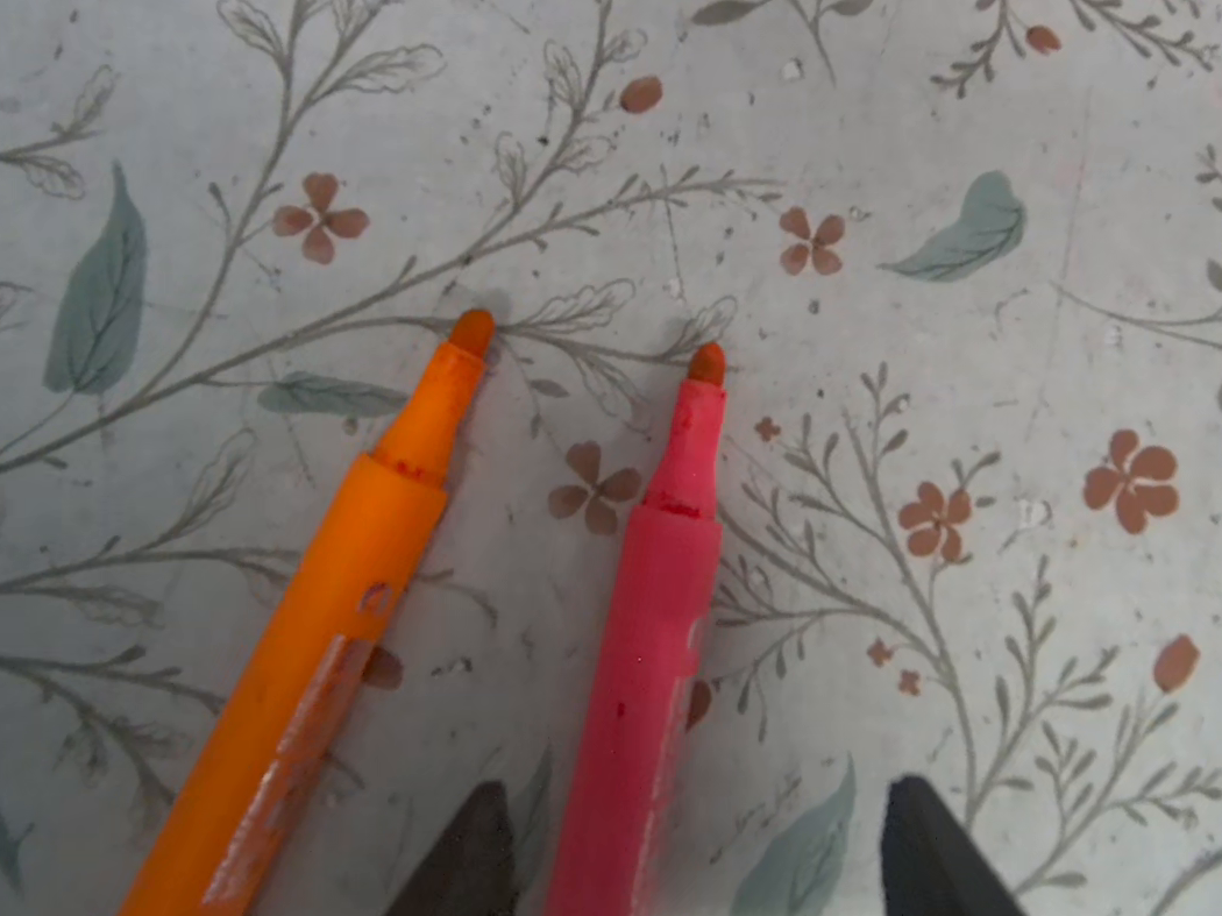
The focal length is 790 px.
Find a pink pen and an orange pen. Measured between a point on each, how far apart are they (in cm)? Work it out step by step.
Pink pen: at (667, 568), depth ≈ 11.7 cm
Orange pen: at (248, 787), depth ≈ 10.8 cm
Offset in the image plane ≈ 6.3 cm
Depth offset = 11.7 − 10.8 = 0.9 cm
Straight-line distance = √(offset in the image plane² + depth offset²) = √(6.3² + 0.9²) = 6.4 cm
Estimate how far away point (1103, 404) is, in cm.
13.8
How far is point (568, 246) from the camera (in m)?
0.13
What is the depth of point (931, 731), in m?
0.13
